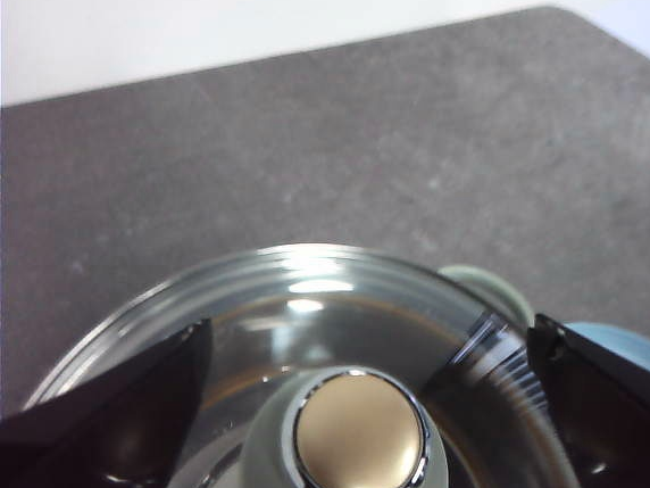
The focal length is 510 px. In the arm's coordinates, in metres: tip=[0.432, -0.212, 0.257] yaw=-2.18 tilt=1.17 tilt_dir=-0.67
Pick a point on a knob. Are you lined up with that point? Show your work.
Knob: at (361, 435)
Where the gripper would land, going straight down: (352, 414)
Offset right in the picture ≈ 0.003 m
Offset up in the picture ≈ -0.006 m
Picture right, in the arm's axes = (cos(yaw), sin(yaw)) = (cos(-2.18), sin(-2.18)) = (-0.572, -0.820)
Picture up, in the arm's axes = (-sin(yaw), cos(yaw)) = (0.820, -0.572)
Move = offset right * picture right + offset up * picture up = 0.003 * (-0.572, -0.820) + (-0.006) * (0.820, -0.572) = (-0.007, 0.001) m
Target = tip + move = (0.432, -0.212) + (-0.007, 0.001) = (0.425, -0.211) m
Distance to move = sqrt((-0.007)^2 + 0.001^2) = 0.007 m
Lined up (within 0.02 m)? 0.007 < 0.02, so yes
